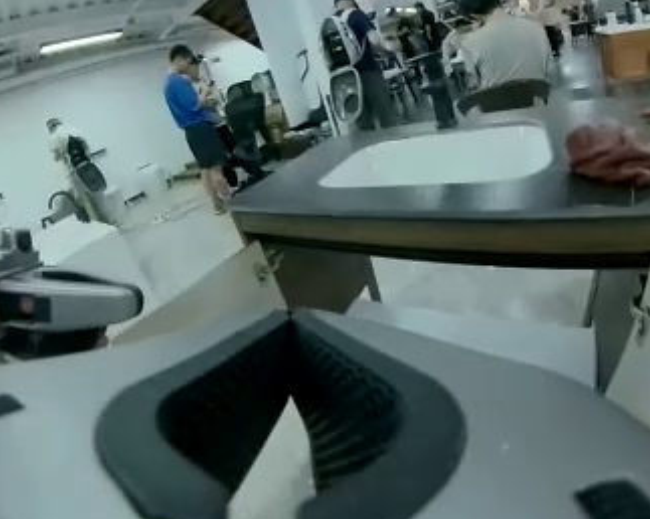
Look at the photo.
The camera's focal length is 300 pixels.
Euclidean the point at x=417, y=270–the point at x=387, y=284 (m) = 0.16
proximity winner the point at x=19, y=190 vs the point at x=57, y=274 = point at x=57, y=274
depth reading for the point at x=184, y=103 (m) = 2.22
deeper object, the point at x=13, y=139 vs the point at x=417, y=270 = point at x=13, y=139
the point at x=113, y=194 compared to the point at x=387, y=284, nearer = point at x=387, y=284
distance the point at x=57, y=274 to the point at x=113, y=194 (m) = 4.61
